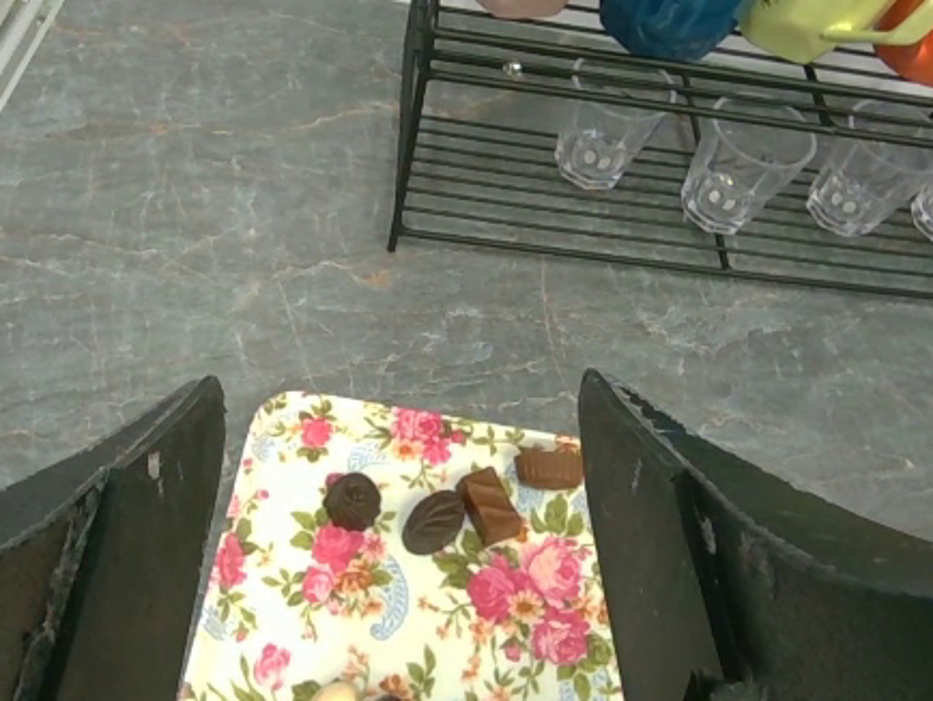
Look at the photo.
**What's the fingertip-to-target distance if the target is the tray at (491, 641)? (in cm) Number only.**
28.8

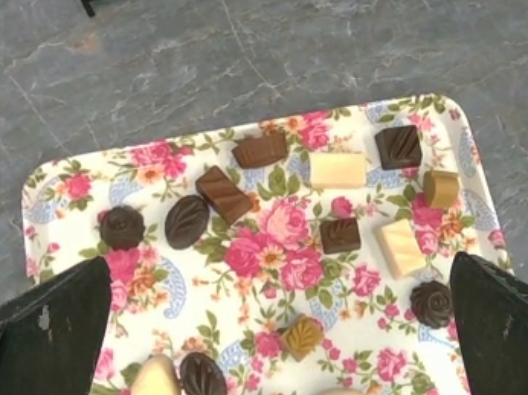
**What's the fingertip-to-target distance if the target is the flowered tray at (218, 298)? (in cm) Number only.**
23.6

